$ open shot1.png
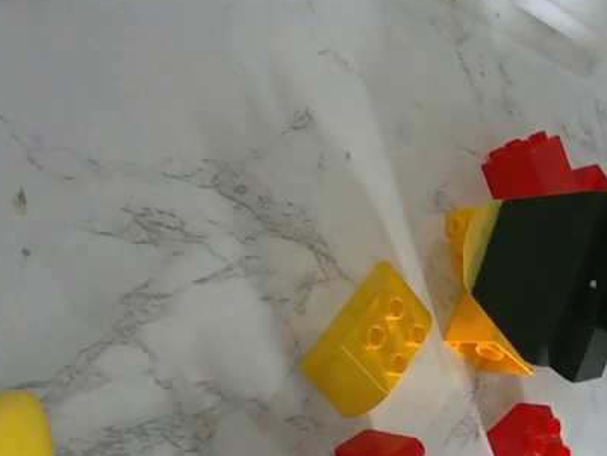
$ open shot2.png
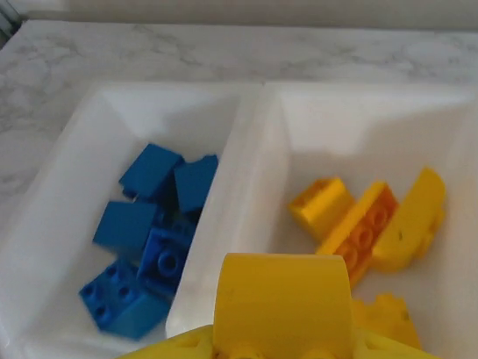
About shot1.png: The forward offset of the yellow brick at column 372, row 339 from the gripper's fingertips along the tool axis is 5in.
